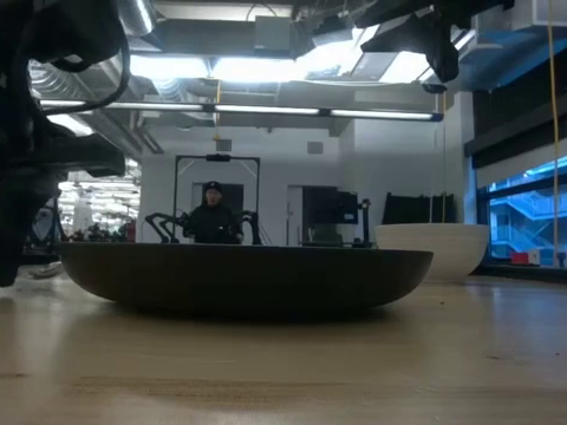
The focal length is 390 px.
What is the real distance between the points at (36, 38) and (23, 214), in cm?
12.5
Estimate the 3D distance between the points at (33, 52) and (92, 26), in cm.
4.8
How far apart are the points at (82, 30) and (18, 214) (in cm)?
13.9
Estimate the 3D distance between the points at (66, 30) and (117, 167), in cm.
9.3
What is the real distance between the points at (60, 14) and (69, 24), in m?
0.006
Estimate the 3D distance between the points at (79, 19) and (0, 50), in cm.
7.5
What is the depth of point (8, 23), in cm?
24.8
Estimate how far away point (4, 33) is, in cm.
26.5
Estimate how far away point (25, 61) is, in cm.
29.1
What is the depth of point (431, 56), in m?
0.42
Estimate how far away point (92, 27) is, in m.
0.25
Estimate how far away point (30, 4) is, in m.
0.24
